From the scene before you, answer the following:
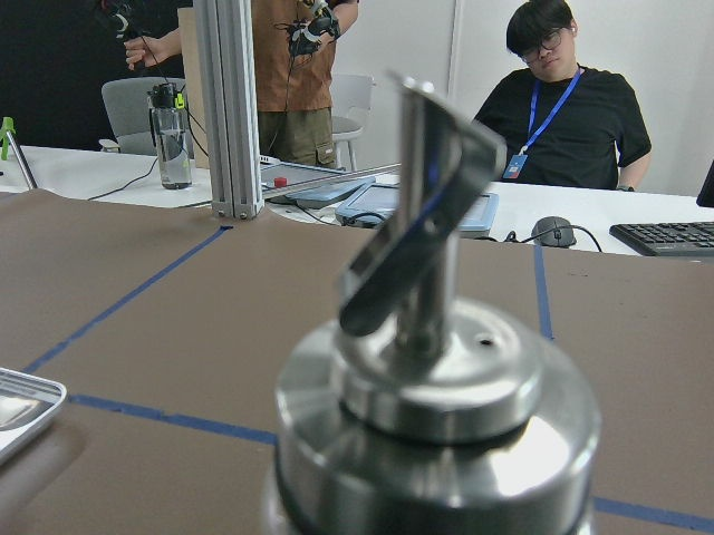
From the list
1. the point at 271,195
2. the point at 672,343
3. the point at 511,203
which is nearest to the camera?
the point at 672,343

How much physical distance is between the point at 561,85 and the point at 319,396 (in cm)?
173.1

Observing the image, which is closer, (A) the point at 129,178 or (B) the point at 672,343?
(B) the point at 672,343

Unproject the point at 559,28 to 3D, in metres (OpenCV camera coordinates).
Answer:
(0.597, -0.706, 1.529)

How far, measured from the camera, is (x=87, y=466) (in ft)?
1.028

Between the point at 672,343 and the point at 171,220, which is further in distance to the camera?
the point at 171,220

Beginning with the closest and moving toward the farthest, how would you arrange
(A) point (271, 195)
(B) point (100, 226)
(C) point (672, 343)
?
(C) point (672, 343), (B) point (100, 226), (A) point (271, 195)

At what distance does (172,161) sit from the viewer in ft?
3.910

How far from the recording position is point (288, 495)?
0.465ft

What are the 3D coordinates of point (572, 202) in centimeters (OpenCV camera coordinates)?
(47.6, -14.1, 114.5)

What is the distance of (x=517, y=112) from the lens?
168.9 centimetres

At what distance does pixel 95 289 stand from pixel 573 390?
502mm

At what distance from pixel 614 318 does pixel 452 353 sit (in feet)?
1.347

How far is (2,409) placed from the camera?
0.330 m

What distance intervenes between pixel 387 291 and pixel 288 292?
39.8cm

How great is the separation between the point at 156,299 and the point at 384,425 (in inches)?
16.90

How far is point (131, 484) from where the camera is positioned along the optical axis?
302 mm

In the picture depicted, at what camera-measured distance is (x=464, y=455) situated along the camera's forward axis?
0.419ft

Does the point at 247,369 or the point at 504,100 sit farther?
the point at 504,100

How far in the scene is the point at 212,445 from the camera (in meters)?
0.331

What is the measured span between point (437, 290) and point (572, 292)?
0.446m

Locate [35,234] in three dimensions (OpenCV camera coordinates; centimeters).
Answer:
(-41.6, -4.0, 66.3)

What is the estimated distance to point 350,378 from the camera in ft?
0.448
